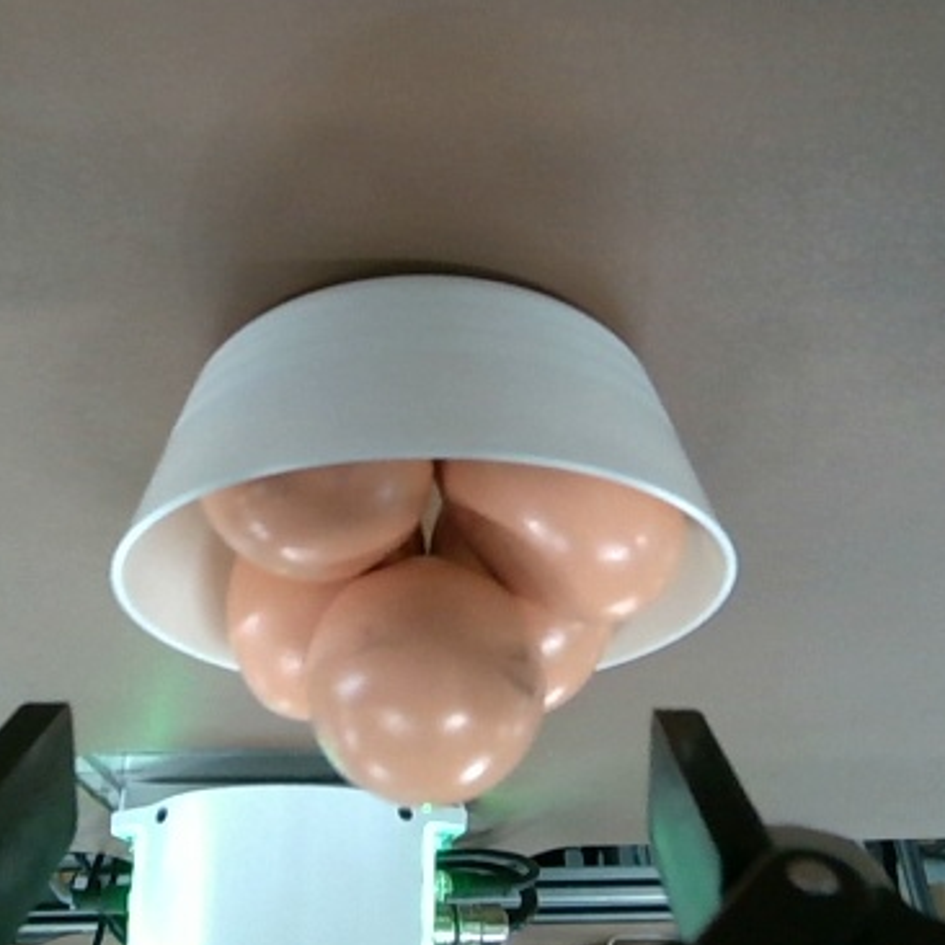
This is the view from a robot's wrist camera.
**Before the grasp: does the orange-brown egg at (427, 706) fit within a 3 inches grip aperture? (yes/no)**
Yes

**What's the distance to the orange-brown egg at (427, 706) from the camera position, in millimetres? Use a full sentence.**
The distance from the camera to the orange-brown egg at (427, 706) is 160 millimetres.

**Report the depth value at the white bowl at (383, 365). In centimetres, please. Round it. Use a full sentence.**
In camera coordinates, the white bowl at (383, 365) has a depth of 16 centimetres.

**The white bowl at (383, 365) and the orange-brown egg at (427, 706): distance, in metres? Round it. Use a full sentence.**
The orange-brown egg at (427, 706) lies at a distance from the white bowl at (383, 365) of about 0.06 metres.

